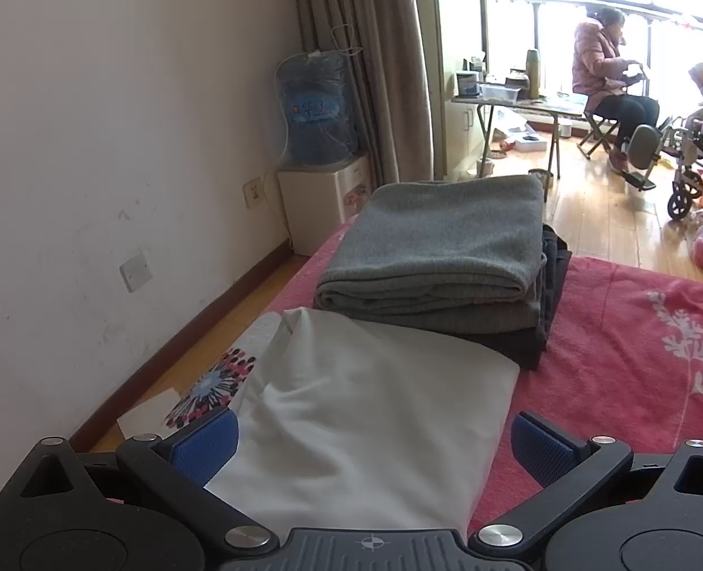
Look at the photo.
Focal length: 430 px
The 3D distance between the grey folded garment at (441,246) and the white garment at (373,422) comes to 18.5 centimetres.
The 3D distance between the point at (533,8) and the point at (588,248) comes to 190.5 centimetres.
The 3D distance between the point at (351,68) and the point at (414,69) comes to 20.8 centimetres.
The 3D distance between the point at (533,235) and the point at (598,267) comes to 20.4 centimetres.
Looking through the camera, the white garment at (373,422) is about 27.8 centimetres away.
The range from the camera to the grey folded garment at (441,246) is 39.1 centimetres.
From the look of it, the point at (588,248) is 145.9 centimetres from the camera.
